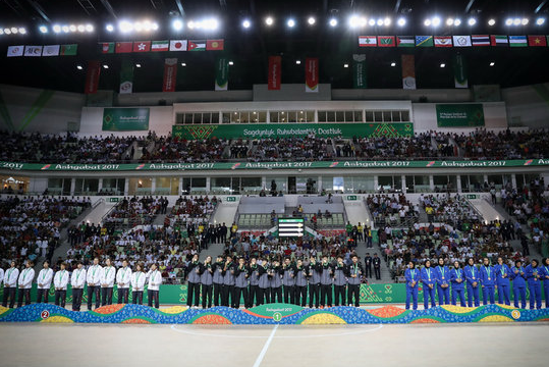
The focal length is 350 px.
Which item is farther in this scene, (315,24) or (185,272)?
(315,24)

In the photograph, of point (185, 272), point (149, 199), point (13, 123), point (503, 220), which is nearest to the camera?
point (185, 272)

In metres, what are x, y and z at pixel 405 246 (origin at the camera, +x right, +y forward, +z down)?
(8.79, 23.03, 4.19)

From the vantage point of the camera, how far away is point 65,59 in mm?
33653

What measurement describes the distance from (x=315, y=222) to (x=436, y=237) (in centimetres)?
873

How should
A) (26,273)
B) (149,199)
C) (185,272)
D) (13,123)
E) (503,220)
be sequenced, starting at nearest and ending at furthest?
(26,273), (185,272), (503,220), (149,199), (13,123)

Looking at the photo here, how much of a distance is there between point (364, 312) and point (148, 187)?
2991 cm

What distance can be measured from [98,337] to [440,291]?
39.2 feet

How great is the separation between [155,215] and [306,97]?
20.5 m

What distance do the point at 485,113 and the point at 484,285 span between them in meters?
31.2

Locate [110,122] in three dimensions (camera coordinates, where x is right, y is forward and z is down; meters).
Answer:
(-18.50, 40.74, -6.84)

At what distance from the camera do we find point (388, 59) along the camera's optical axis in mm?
34018

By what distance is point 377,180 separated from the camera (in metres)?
33.9

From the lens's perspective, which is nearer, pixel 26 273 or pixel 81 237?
pixel 26 273

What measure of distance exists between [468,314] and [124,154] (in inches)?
1334

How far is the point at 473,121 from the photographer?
3798 cm

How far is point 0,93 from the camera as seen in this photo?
129ft

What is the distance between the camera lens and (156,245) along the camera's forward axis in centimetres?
2449

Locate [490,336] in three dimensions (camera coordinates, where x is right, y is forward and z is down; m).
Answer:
(5.62, 8.84, 3.99)

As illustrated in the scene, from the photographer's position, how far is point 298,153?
34.4 metres

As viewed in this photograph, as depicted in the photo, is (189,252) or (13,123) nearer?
(189,252)

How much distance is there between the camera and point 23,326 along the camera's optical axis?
1151 centimetres

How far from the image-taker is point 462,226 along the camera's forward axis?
25512mm
